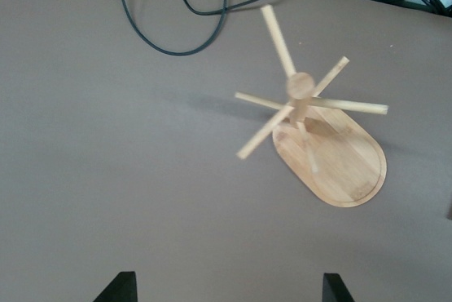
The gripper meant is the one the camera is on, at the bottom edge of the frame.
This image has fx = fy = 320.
[INFO] in-plane offset from the gripper's centerline to the wooden rack at pixel (328, 144): right 15 centimetres, up 8 centimetres
[INFO] fingertip plane to the wooden rack at pixel (328, 144): 40 centimetres
